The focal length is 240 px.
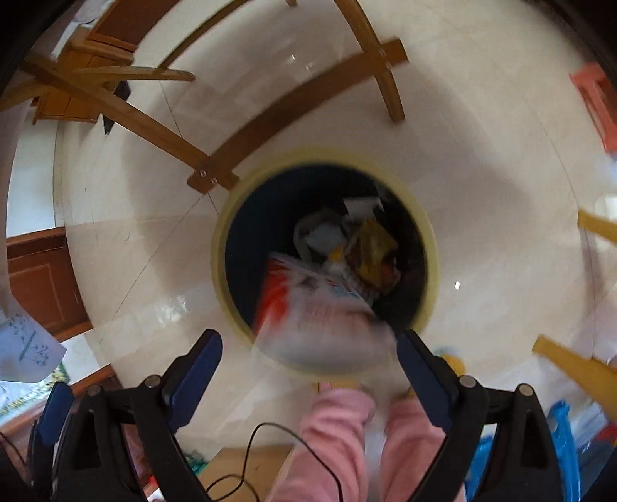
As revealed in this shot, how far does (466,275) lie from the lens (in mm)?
378

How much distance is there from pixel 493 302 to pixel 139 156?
42.55 inches

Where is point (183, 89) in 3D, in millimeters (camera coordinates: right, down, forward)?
(-377, -527, 483)

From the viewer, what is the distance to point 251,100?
1.454ft

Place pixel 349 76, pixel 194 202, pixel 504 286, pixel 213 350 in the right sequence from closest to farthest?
pixel 213 350 < pixel 349 76 < pixel 504 286 < pixel 194 202

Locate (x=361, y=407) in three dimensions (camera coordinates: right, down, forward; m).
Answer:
(0.105, 0.282, 0.402)

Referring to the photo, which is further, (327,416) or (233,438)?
(233,438)

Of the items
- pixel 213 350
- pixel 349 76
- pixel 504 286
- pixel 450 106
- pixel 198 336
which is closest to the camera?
pixel 213 350

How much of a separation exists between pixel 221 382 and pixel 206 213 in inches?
20.29

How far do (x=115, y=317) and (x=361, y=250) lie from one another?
1212mm

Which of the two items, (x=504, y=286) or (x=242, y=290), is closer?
(x=242, y=290)

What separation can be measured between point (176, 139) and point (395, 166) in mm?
374

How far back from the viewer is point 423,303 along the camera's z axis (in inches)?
7.60

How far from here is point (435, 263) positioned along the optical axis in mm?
185

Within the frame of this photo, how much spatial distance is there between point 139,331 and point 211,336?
39.44 inches

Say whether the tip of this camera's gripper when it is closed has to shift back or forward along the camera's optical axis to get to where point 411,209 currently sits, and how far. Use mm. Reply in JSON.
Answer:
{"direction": "forward", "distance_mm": 58}

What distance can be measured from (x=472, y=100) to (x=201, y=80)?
26.88 inches

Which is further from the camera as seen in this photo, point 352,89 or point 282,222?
point 352,89

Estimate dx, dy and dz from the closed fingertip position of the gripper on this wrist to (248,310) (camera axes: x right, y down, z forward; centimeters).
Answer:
(-7.4, 1.7, 14.5)

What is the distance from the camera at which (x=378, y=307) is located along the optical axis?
32.4 centimetres

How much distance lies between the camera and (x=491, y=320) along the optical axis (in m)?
0.37

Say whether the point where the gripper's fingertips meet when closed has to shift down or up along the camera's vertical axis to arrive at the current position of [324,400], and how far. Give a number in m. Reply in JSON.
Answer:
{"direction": "down", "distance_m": 0.236}

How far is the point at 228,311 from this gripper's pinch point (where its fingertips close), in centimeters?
15.3

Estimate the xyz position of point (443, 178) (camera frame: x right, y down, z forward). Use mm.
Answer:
(244, -158, 358)

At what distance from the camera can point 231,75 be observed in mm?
437

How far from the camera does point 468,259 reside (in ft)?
1.22

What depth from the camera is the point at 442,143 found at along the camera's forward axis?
1.125 feet
